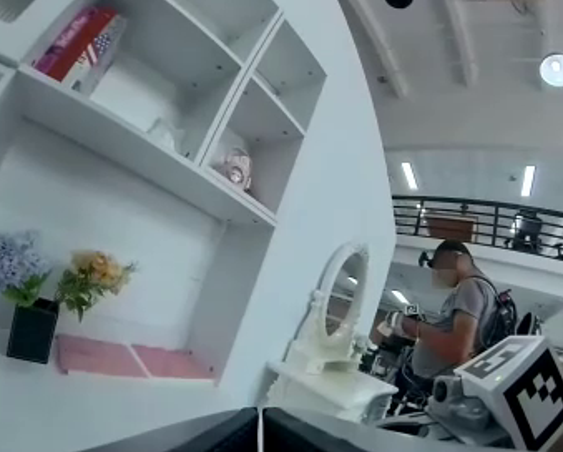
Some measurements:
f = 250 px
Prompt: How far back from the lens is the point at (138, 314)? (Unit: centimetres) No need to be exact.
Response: Looks like 64 cm.

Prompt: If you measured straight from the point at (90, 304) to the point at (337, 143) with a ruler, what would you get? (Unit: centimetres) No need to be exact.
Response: It comes to 139 cm.

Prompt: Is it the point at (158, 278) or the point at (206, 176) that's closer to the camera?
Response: The point at (206, 176) is closer to the camera.

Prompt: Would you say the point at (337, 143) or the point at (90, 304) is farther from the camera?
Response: The point at (337, 143), by depth.

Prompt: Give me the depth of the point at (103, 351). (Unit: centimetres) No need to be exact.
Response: Estimated at 49 cm.

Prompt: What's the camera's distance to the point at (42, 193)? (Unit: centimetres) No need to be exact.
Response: Roughly 47 cm.

